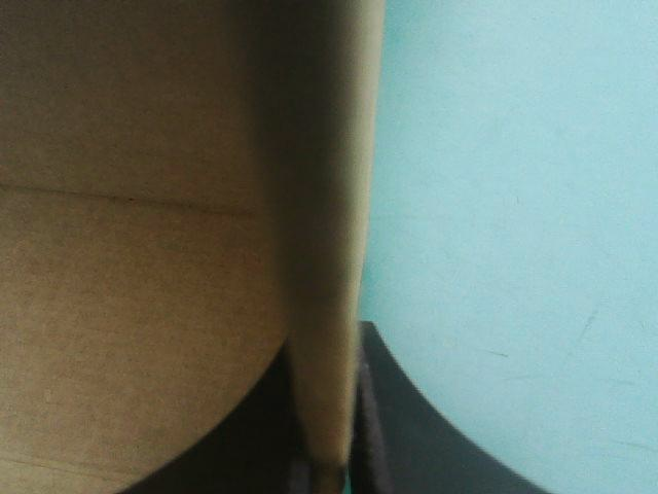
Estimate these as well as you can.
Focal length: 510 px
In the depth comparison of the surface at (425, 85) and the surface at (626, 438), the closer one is the surface at (626, 438).
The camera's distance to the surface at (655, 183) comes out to 21.1 centimeters.
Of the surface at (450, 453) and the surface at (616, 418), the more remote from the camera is the surface at (616, 418).
